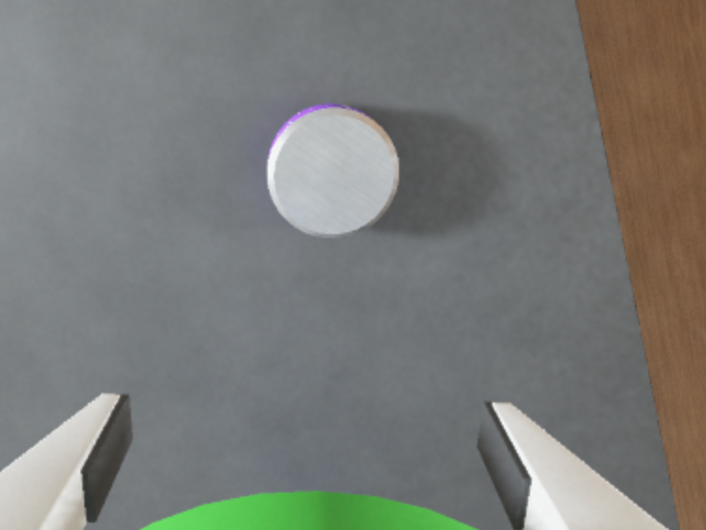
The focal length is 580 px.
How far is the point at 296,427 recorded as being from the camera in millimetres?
475

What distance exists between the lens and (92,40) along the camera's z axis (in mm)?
357

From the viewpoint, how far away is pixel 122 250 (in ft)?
1.334

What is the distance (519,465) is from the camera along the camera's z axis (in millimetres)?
114

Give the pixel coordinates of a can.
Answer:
(332, 171)

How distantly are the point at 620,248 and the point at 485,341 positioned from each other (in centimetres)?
12.1

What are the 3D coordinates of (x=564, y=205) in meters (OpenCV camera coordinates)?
(0.151, -0.043, 0.435)

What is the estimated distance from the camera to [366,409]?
0.476 metres

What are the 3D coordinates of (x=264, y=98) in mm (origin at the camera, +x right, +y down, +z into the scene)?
(-59, -111, 383)

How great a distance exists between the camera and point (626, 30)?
0.938 m

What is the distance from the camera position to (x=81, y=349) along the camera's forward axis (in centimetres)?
42.9

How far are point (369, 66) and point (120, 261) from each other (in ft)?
0.725

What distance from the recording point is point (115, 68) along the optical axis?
0.364m
